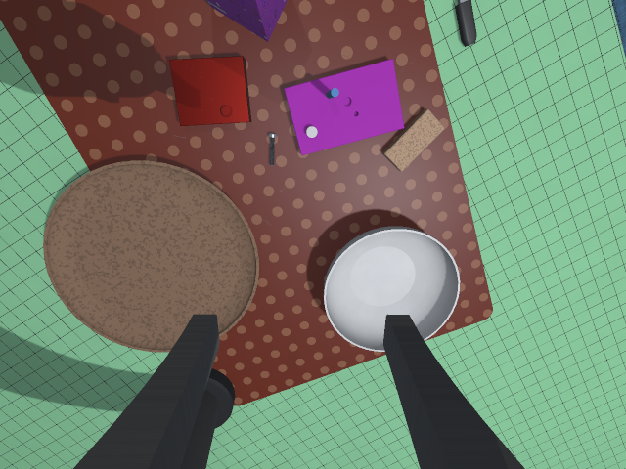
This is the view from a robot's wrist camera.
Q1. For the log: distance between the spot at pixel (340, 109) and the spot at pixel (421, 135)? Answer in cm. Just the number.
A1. 9

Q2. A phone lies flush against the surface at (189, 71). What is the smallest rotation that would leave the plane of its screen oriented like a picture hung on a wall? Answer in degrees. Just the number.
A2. 90

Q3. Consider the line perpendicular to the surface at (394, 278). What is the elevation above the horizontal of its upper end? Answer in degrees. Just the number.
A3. 90

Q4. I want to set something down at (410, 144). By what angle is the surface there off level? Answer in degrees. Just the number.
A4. 0

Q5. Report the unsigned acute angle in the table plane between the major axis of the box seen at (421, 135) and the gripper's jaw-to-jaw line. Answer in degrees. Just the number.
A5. 48

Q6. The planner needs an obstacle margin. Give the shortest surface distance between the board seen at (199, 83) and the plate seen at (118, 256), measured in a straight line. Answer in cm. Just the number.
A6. 4

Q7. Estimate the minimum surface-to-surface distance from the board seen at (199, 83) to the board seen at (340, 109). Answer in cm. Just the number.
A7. 3

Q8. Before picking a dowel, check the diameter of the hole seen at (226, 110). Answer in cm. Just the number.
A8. 1

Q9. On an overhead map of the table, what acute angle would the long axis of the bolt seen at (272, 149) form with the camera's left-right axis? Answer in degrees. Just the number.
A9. 87

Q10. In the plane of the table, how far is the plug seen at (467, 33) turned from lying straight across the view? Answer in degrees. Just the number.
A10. 71

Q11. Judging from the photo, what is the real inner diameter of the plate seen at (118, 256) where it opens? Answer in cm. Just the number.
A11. 22

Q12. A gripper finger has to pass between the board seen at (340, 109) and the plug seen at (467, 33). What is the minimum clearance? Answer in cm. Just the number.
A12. 7

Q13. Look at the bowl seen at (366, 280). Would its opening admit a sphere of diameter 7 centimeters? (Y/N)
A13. Y

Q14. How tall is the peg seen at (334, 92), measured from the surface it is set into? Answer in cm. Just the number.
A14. 4

